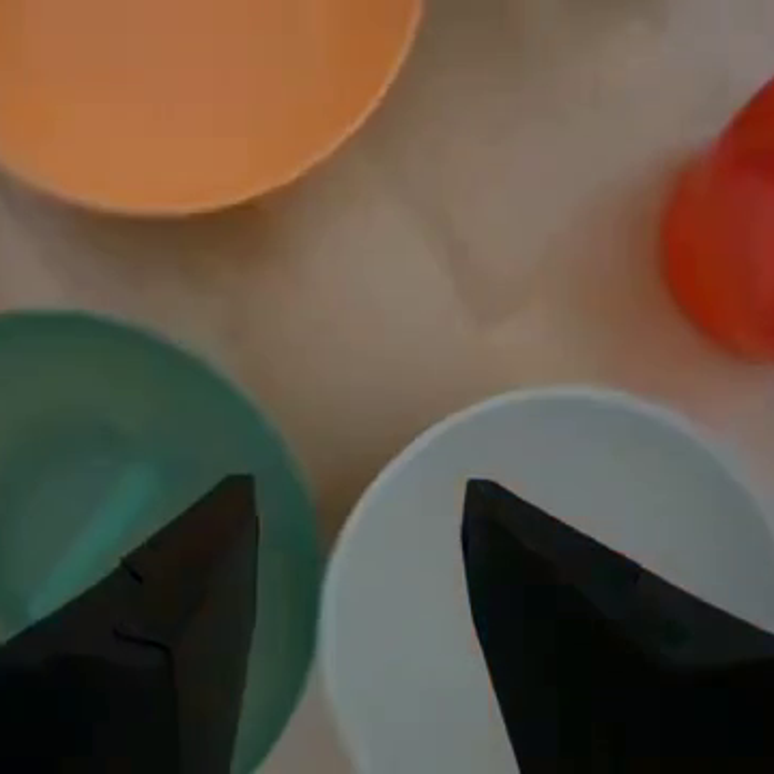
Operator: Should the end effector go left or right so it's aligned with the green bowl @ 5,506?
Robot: Left.
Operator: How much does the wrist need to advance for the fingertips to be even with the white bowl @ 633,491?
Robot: 13.6 cm.
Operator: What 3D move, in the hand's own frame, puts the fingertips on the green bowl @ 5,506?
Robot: Left: 11.5 cm / down: 7.5 cm / forward: 13.0 cm.
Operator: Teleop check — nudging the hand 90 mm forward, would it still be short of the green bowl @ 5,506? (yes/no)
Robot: Yes.
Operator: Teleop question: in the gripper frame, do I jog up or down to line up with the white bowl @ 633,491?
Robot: Down.
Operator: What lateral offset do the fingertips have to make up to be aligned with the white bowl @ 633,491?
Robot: Right: 11.9 cm.
